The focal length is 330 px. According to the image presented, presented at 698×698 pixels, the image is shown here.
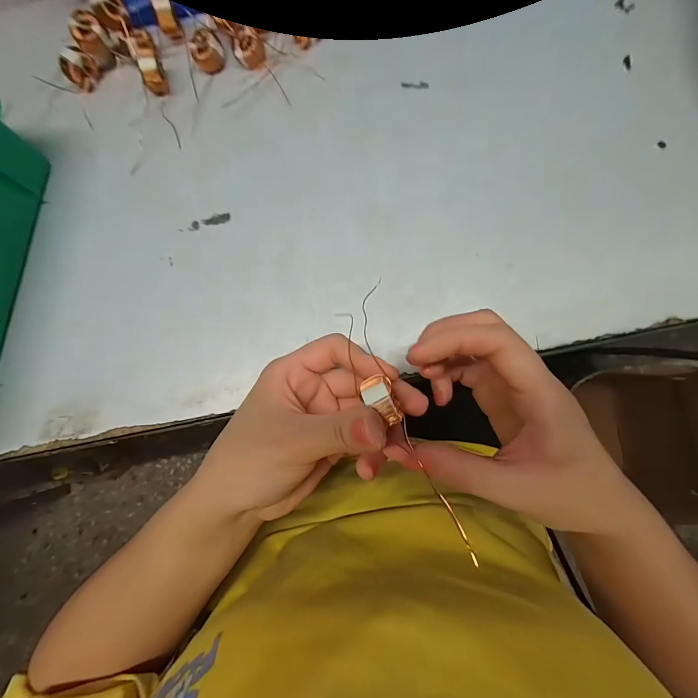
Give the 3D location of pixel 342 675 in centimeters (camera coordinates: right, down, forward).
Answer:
(-0.3, 15.4, 15.3)

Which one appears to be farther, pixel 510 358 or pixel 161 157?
pixel 161 157

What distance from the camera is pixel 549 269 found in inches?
9.73

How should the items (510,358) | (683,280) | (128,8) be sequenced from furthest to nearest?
(128,8) > (683,280) > (510,358)

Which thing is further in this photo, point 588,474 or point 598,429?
point 598,429

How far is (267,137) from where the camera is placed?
0.855 ft

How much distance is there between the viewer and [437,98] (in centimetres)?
25.7

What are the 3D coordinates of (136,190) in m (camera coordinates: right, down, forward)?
(-0.169, -0.126, 0.259)

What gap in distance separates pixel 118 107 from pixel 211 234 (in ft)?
0.444

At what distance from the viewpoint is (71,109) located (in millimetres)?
262

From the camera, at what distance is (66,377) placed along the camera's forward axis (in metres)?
0.241

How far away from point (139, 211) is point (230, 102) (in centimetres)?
11.3

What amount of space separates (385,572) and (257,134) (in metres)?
0.333

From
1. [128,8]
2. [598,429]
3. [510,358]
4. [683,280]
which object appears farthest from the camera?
[598,429]

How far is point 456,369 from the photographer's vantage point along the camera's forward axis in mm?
205

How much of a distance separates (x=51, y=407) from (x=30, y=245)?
132 mm

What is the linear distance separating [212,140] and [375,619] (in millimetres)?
350

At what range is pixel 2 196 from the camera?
0.752 feet

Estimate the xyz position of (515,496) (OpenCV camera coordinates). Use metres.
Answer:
(0.080, 0.071, 0.156)

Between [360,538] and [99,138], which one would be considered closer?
[360,538]

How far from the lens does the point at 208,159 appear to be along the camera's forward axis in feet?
0.861

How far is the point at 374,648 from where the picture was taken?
163mm

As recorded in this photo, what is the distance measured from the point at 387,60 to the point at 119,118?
0.726 ft
